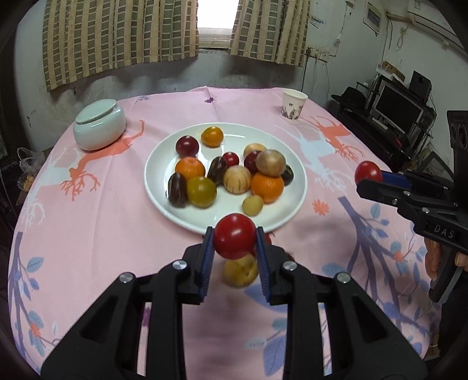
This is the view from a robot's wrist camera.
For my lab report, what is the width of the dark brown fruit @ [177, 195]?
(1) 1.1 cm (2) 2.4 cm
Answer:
2
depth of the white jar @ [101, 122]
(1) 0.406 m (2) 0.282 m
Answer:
2
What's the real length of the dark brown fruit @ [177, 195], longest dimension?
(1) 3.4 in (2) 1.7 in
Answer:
2
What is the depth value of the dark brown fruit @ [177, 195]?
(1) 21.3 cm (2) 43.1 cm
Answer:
1
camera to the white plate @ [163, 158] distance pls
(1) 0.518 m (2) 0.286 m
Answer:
2
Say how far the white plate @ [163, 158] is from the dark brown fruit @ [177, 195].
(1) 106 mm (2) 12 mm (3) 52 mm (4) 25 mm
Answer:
1
